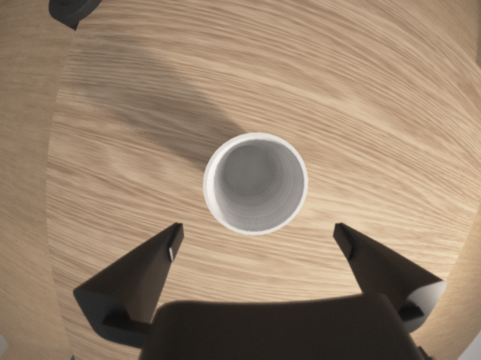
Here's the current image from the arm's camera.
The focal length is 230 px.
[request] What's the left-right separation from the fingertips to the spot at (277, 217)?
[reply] 0.7 in right
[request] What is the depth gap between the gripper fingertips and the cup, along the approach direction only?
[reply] approx. 4.7 in
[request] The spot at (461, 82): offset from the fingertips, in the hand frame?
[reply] 14.0 in right; 6.0 in up; 6.5 in forward
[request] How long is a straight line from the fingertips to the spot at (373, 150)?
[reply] approx. 8.2 in
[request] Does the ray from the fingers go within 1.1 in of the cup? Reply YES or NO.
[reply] YES
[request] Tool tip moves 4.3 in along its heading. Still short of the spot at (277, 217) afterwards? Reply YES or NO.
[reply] NO
